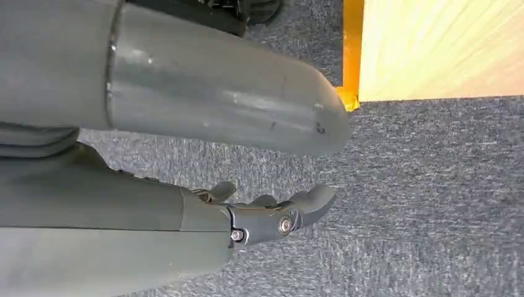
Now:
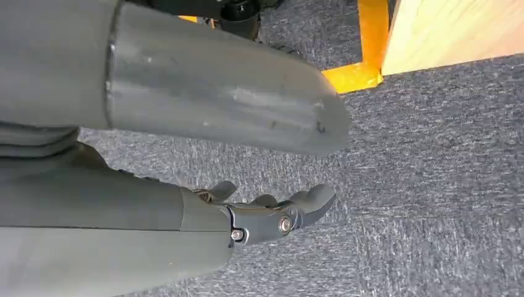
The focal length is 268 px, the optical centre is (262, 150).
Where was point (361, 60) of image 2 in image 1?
[341, 84]
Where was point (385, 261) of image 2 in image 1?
[346, 276]
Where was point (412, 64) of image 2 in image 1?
[385, 95]
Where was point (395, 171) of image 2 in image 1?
[362, 192]
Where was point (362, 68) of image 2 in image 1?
[341, 92]
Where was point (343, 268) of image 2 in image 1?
[306, 280]
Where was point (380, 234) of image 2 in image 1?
[343, 250]
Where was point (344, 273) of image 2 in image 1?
[306, 284]
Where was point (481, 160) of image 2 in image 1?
[439, 191]
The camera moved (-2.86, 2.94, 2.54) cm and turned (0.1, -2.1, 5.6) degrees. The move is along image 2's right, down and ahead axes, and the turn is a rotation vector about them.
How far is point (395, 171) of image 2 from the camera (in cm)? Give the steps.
Same point in image 1: (362, 192)
Lens distortion: small
With the camera's turn undone = (362, 192) rotated by (-0.1, 2.1, -5.6) degrees = (377, 183)
Disparity in x = 377 - 395 = -18 px
Pixels from centre = 377 - 262 = 115 px
Depth = (focal length * move right - pixels from centre * move ahead) / disparity = (268 * (-2.86) - 115 * 2.54) / (-18) = (-766.48 - 292.1) / (-18) = -1058.58 / (-18) = 58.8 cm
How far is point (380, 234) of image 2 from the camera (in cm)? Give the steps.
Same point in image 1: (343, 250)
Lens distortion: small
With the camera's turn undone = (343, 250) rotated by (-0.1, 2.1, -5.6) degrees = (363, 243)
Disparity in x = 363 - 380 = -17 px
Pixels from centre = 363 - 262 = 101 px
Depth = (focal length * move right - pixels from centre * move ahead) / disparity = (268 * (-2.86) - 101 * 2.54) / (-17) = (-766.48 - 256.54) / (-17) = -1023.02 / (-17) = 60.2 cm
